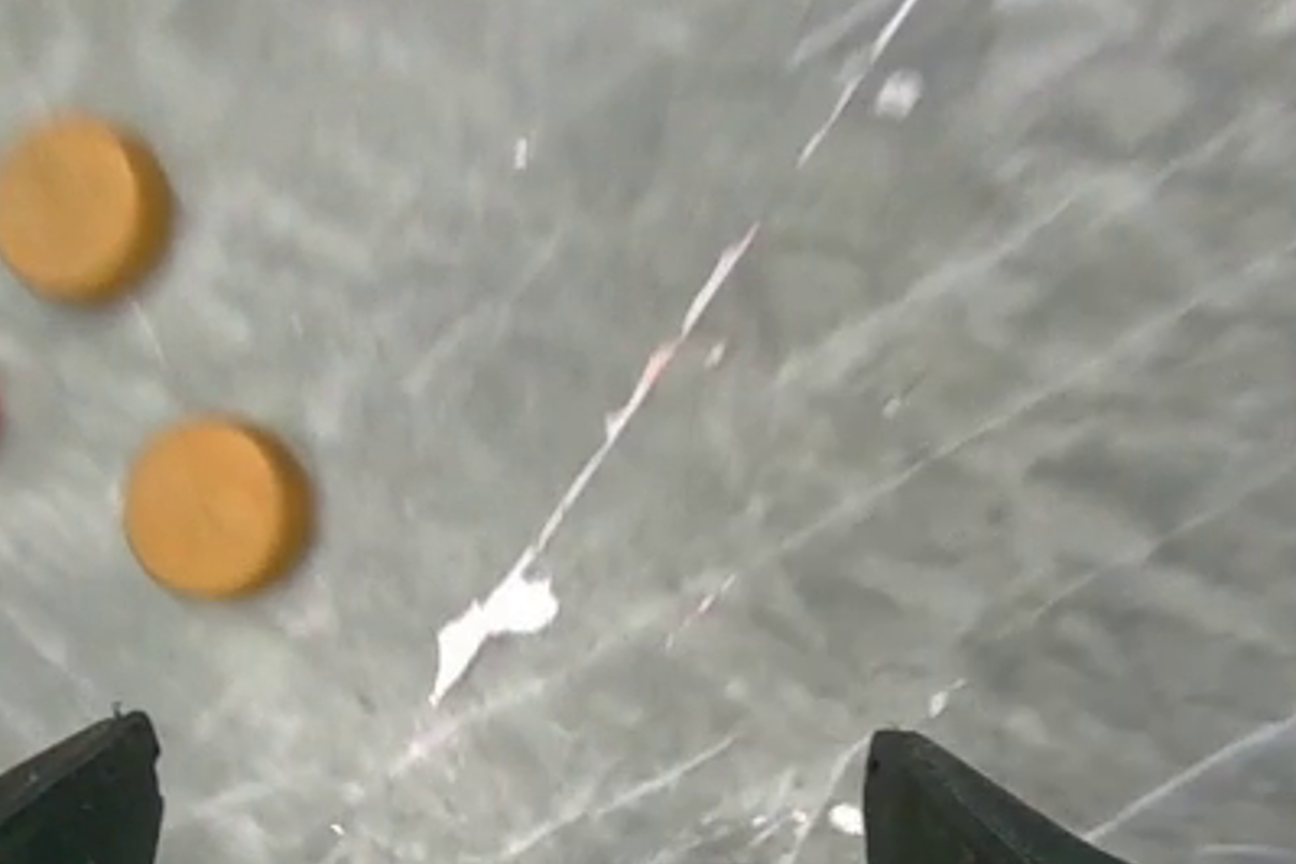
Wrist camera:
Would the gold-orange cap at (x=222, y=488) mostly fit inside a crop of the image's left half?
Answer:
yes
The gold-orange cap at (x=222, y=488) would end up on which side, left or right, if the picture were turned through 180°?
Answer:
right
